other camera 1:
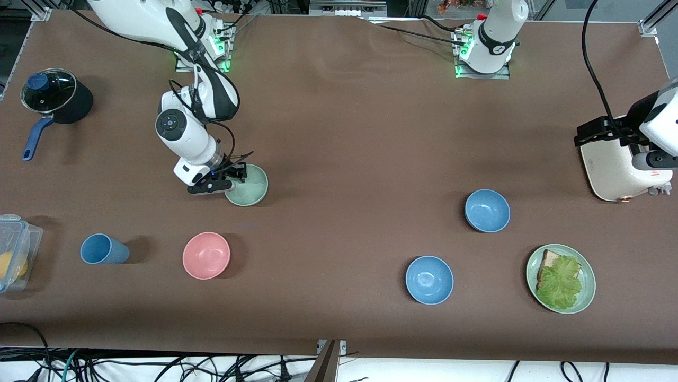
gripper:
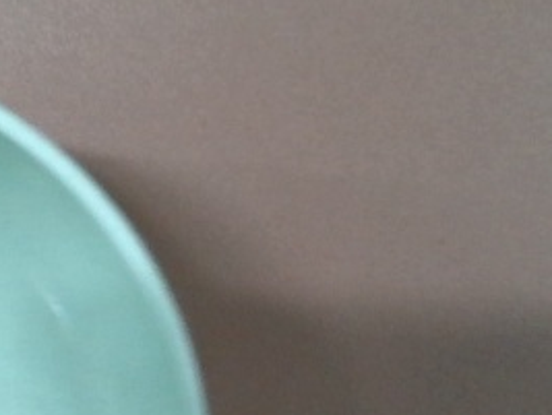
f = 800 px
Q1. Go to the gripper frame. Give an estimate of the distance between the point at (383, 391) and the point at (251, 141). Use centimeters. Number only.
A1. 6.1

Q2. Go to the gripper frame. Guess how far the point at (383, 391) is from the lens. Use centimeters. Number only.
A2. 17.9

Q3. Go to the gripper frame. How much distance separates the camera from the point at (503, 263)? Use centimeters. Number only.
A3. 17.9

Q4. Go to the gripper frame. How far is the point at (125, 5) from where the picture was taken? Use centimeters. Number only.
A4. 17.0

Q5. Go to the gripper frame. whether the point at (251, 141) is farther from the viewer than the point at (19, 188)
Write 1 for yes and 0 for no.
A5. 1

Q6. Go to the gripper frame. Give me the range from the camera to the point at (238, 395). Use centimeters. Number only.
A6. 17.6

